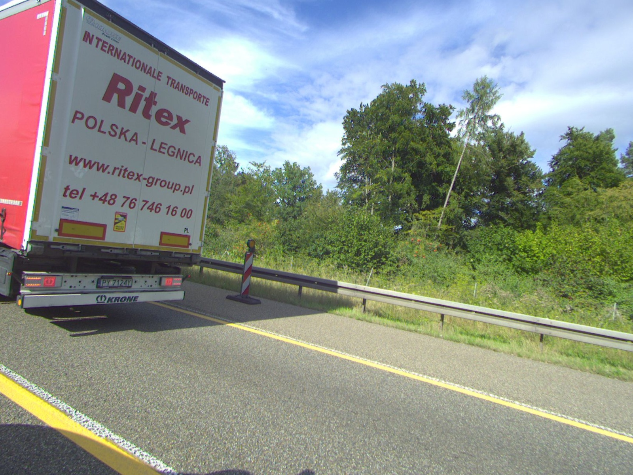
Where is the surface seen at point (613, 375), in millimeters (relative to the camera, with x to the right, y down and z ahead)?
(5193, 2316, 6797)

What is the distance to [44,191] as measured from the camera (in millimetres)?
4205

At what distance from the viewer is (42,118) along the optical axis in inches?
169

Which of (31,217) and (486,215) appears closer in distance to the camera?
(31,217)

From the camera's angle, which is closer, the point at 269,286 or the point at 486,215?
the point at 269,286

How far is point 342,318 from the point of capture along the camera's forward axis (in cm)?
903

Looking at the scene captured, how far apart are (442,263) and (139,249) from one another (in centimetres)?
1922

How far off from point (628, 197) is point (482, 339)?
23850 mm

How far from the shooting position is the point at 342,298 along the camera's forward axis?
1101 centimetres

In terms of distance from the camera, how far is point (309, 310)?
937 centimetres

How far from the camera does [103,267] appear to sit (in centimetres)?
667

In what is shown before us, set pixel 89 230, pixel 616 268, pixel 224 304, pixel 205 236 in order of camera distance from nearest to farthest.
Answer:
1. pixel 89 230
2. pixel 205 236
3. pixel 224 304
4. pixel 616 268

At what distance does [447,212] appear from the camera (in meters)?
54.4

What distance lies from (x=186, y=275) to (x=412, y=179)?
1799 inches

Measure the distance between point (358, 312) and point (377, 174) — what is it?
34940 mm

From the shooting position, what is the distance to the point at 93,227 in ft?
15.4

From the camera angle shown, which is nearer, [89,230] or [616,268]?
[89,230]

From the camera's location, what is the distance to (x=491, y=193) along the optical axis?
55.3 meters

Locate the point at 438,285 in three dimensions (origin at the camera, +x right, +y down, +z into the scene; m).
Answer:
(4.64, 1.76, 14.79)

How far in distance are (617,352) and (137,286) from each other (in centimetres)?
1008

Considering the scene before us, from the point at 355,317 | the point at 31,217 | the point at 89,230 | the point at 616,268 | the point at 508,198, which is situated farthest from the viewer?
the point at 508,198

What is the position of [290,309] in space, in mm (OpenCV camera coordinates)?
(-637, 1661, 9341)

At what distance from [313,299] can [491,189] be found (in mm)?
54970
